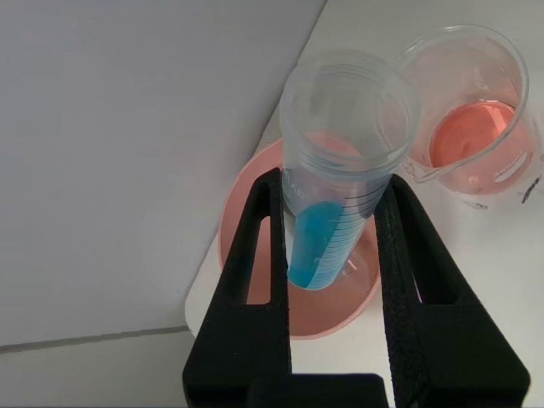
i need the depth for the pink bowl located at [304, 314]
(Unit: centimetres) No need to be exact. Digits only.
31
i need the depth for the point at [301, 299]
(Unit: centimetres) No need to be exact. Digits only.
33
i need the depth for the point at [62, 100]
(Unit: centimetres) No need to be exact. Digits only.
28
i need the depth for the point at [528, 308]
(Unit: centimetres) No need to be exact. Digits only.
26
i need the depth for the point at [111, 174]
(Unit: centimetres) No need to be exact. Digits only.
33
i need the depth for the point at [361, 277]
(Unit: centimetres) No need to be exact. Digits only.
32
